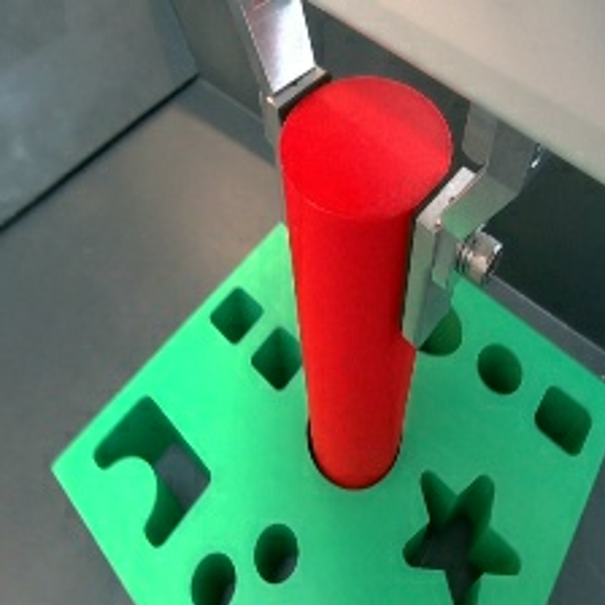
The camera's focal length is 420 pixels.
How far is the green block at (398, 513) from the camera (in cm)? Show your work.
Actual size ≈ 24.6 cm
Edge pixels: (115, 401), (555, 575)
Size in pixels = √((555 − 115)² + (575 − 401)²) = 473 px
Depth = focal length × actual size ÷ size in pixels = 420 × 24.6 ÷ 473 = 21.8 cm
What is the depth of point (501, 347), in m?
0.26
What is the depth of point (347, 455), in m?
0.19
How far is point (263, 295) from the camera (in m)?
0.28
